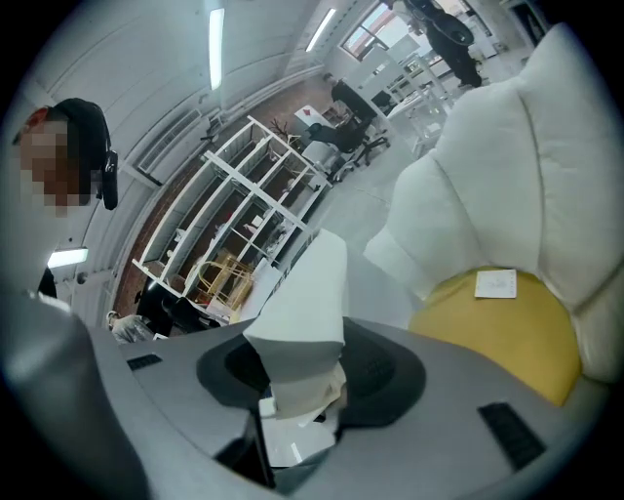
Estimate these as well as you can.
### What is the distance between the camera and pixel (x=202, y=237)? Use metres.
2.385 m

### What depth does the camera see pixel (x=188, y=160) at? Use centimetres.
223.4 cm

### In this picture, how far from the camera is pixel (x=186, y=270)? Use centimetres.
216.2 cm

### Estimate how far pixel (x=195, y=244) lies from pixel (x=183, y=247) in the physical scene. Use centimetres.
45.0 cm

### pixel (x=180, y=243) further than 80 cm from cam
yep

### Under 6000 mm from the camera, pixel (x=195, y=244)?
yep

